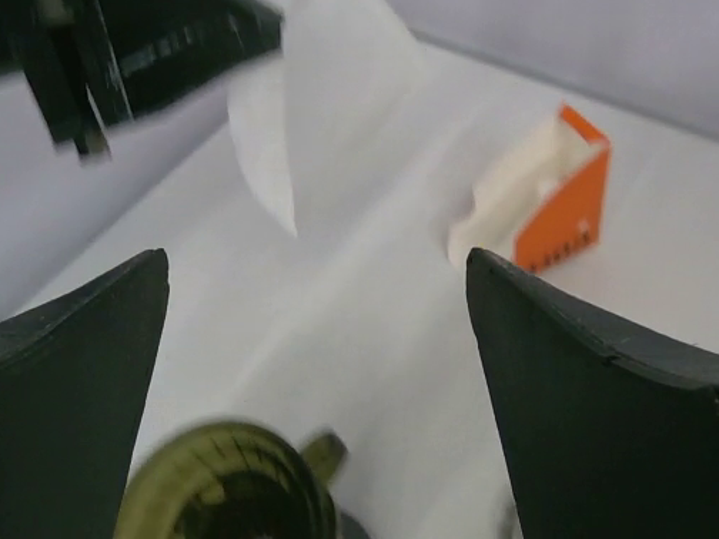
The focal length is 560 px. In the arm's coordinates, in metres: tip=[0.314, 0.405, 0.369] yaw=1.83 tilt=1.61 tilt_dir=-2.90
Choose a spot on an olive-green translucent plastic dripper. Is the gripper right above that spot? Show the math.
Olive-green translucent plastic dripper: pixel (228, 481)
Spot straight below the gripper: (438, 529)
Offset right in the image ≈ -0.090 m
Offset up in the image ≈ -0.006 m, ignoring height (the point only appears above the landing spot because of the viewpoint)
Image right, in the arm's axes = (cos(yaw), sin(yaw)) = (cos(1.83), sin(1.83)) = (-0.256, 0.967)
Image up, in the arm's axes = (-sin(yaw), cos(yaw)) = (-0.967, -0.256)
Move = offset right × image right + offset up × image up = -0.090 × (-0.256, 0.967) + (-0.006) × (-0.967, -0.256) = (0.029, -0.085) m
Target = tip + move = (0.314, 0.405) + (0.029, -0.085) = (0.343, 0.320) m
Length of the move = √(0.029² + (-0.085)²) = 0.090 m
Lined up (within 0.02 m)? 0.090 ≥ 0.02, so no
